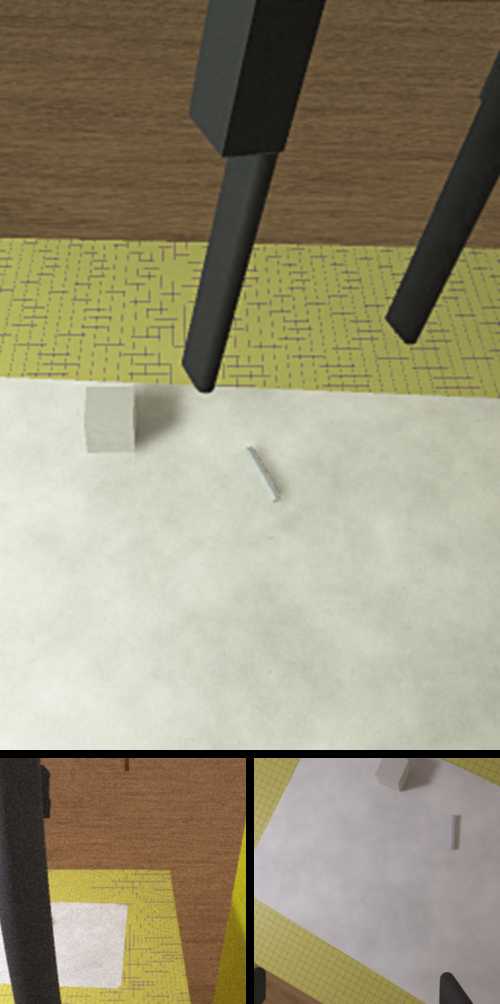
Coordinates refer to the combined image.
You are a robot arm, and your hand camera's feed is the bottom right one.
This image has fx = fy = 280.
the point at [363, 910] ↔ the cube at [393, 772] distance (millimeters): 174
camera-to-cube at [393, 772] distance (millimeters): 329
the point at [434, 781] depth estimate (millimeters): 351
